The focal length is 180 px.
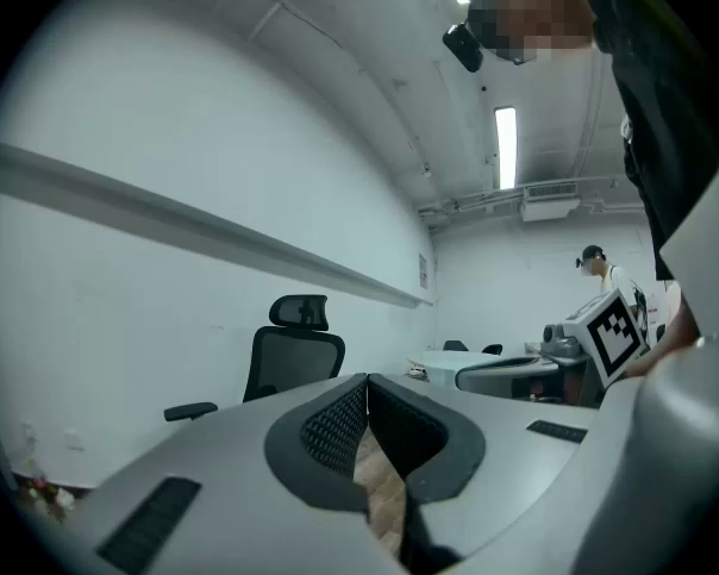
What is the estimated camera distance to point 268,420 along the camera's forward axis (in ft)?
0.206

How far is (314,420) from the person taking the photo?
68 millimetres

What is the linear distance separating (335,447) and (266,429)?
0.037 metres

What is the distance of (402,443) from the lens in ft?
0.234

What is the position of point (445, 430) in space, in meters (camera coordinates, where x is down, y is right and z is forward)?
(0.054, 0.032, 0.053)

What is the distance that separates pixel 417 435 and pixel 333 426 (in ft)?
0.130

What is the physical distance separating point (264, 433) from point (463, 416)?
8.1 cm

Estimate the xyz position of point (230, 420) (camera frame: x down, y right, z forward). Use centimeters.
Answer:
(5.9, -5.8, 5.9)

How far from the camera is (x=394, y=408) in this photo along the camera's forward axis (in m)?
0.079

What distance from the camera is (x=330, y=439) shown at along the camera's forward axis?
71mm

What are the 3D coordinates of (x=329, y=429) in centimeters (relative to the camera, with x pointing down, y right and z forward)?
(6.7, -1.5, 7.2)

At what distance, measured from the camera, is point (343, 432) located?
0.077 meters

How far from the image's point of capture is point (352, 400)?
0.089 meters

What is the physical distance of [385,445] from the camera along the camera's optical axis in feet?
0.266

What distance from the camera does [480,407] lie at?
0.198 ft
